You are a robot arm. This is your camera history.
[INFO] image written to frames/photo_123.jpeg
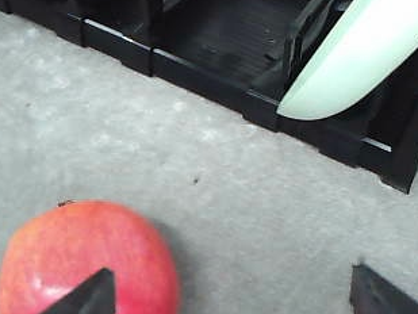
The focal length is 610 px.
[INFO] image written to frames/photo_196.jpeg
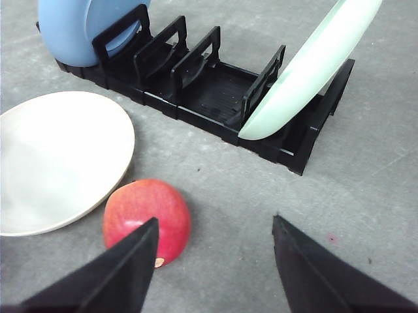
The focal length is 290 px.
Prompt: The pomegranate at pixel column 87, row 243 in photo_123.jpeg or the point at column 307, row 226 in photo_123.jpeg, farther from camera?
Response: the point at column 307, row 226 in photo_123.jpeg

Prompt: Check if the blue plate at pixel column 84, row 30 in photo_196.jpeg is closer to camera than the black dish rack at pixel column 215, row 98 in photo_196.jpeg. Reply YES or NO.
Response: YES

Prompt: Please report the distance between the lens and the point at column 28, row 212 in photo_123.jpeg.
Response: ~34.6 centimetres

